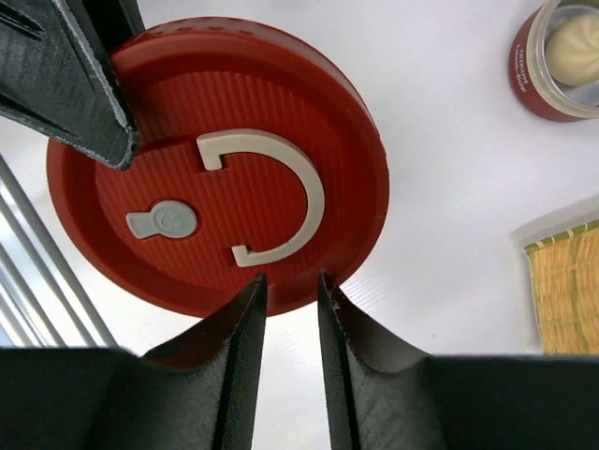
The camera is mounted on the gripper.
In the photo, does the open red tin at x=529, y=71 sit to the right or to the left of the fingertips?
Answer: Right.
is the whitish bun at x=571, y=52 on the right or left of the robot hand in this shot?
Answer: Right.
